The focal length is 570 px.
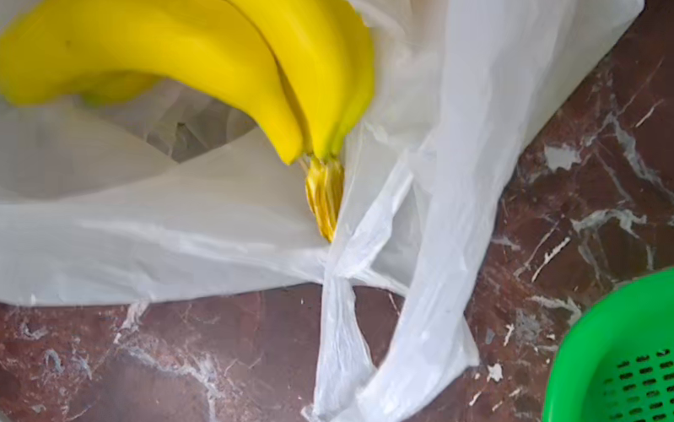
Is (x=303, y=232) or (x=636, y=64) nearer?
(x=303, y=232)

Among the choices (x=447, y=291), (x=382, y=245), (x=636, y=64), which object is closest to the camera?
(x=447, y=291)

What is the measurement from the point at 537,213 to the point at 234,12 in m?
0.193

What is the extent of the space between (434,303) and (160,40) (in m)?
0.142

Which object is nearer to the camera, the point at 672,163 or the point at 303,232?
the point at 303,232

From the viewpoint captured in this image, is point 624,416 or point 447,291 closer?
point 447,291

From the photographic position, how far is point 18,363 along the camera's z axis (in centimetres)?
38.3

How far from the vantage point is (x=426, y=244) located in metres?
0.190

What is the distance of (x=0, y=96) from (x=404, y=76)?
0.182 m

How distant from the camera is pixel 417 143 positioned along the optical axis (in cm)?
24.8

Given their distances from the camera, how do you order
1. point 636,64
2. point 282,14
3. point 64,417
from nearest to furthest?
point 282,14 → point 636,64 → point 64,417

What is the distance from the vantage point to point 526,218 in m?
0.328

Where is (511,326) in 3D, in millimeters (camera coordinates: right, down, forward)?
(105, 64, 323)

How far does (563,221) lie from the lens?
0.323 m

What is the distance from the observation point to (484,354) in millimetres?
324

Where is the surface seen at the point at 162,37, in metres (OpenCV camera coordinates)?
(-0.064, -0.059, 0.239)

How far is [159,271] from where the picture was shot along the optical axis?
10.04 inches

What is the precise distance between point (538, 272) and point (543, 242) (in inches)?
0.65

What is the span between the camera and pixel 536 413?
31.4cm

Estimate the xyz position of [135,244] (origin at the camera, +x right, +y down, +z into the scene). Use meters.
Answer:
(-0.080, 0.015, 0.244)

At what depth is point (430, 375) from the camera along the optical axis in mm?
184

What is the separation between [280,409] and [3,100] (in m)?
0.204

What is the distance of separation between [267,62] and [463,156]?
9.1 cm
